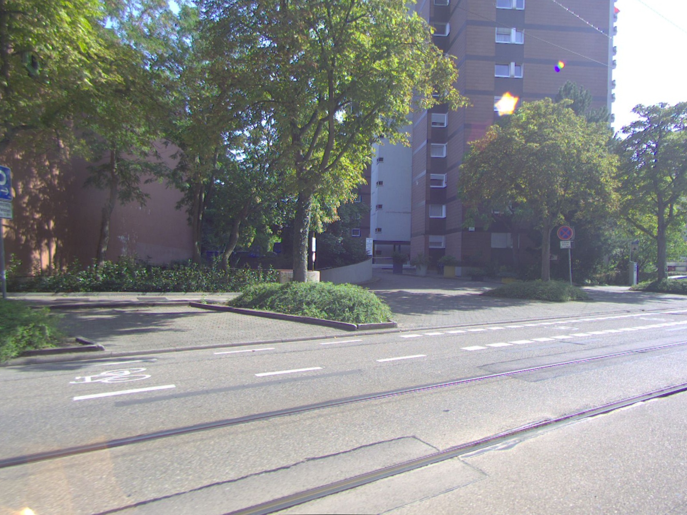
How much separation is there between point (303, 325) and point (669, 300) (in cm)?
1725

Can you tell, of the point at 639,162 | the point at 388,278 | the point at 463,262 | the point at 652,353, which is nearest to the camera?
the point at 652,353

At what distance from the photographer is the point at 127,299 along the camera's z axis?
39.6 feet

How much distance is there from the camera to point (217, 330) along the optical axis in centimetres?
855

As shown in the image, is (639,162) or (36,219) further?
(639,162)

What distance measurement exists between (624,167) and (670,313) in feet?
49.9

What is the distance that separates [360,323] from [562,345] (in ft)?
13.3

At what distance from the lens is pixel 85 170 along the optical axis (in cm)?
2060

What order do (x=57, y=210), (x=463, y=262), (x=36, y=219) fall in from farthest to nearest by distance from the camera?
(x=463, y=262)
(x=57, y=210)
(x=36, y=219)

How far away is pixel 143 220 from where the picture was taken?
2828cm

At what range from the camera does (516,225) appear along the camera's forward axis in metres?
32.4

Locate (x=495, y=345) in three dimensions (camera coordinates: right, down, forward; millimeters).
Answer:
(2693, 1498, 7521)

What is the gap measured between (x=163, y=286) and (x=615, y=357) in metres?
14.1

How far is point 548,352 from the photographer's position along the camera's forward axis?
702 centimetres

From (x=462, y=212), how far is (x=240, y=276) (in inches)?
736

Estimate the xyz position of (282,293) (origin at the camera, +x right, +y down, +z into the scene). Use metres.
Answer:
(-1.72, 0.98, 11.98)

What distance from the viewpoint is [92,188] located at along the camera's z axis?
21.3 metres

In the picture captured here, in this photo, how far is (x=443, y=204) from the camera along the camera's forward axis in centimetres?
3933

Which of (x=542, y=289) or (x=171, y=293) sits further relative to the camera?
(x=542, y=289)

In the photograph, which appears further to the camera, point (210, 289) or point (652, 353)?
point (210, 289)

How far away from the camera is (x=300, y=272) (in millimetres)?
12845

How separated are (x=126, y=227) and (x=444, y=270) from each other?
73.8 ft

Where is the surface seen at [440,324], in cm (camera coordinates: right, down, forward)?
(237, 158, 1037)
